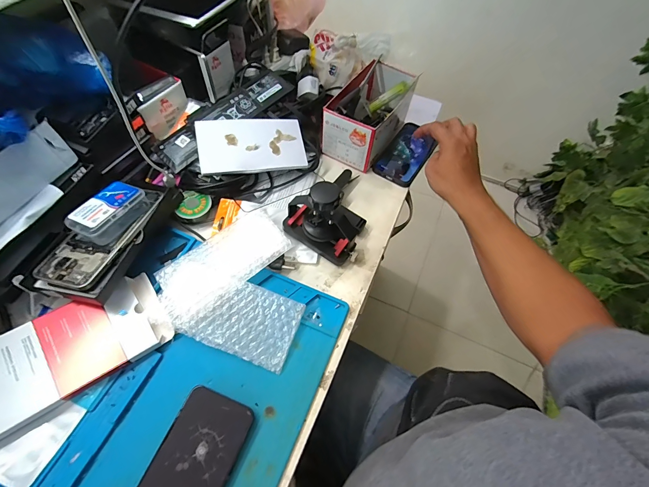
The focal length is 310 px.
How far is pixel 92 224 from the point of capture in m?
0.371

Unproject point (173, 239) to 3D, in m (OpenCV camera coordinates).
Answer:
(-0.223, -0.006, 0.464)

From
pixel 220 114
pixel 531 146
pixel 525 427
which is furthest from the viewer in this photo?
pixel 531 146

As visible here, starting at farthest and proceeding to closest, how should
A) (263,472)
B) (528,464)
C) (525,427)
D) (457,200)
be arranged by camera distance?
(457,200)
(263,472)
(525,427)
(528,464)

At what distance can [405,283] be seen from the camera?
1297mm

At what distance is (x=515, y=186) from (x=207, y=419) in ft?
5.543

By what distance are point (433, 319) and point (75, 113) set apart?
1253mm

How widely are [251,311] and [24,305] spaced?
0.293 metres

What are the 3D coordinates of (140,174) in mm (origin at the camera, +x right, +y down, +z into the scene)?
(-291, -109, 496)

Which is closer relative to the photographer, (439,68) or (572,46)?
(572,46)

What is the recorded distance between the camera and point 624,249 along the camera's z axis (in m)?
0.848

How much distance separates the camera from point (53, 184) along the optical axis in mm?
399

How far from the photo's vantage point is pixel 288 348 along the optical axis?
38.9cm

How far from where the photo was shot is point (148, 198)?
43.5 cm

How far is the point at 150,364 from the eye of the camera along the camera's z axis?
374 millimetres

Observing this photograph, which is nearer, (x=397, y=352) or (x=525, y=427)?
(x=525, y=427)

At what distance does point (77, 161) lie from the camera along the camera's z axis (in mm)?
424

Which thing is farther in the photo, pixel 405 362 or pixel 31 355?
pixel 405 362

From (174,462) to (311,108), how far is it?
590 millimetres

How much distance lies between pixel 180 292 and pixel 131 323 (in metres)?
0.063

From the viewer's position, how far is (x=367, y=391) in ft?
1.782

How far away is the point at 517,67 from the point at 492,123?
0.284 m

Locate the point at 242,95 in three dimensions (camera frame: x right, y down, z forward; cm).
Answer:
(-14.1, -25.5, 54.1)
